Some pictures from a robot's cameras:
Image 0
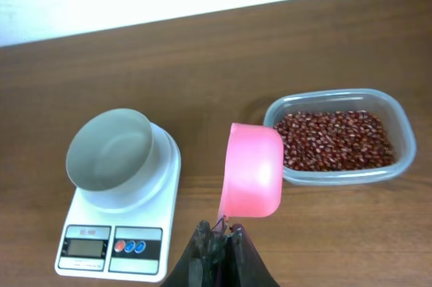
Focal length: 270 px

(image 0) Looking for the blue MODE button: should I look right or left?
left
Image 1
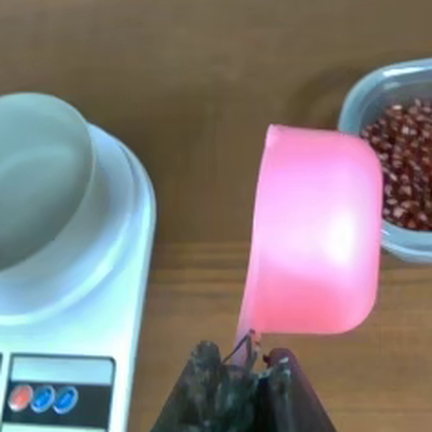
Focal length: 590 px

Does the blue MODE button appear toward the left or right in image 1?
left
